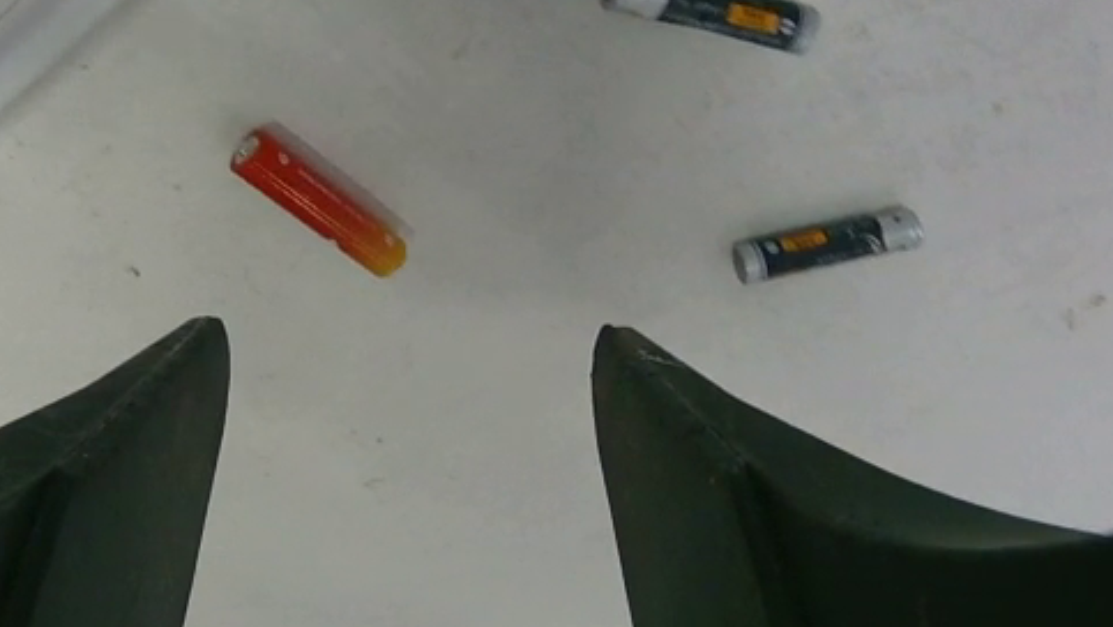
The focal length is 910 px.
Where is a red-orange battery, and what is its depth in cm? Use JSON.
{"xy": [277, 164], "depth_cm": 17.9}
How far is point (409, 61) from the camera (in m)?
0.175
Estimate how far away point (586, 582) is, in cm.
31.7
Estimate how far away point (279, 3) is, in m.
0.164
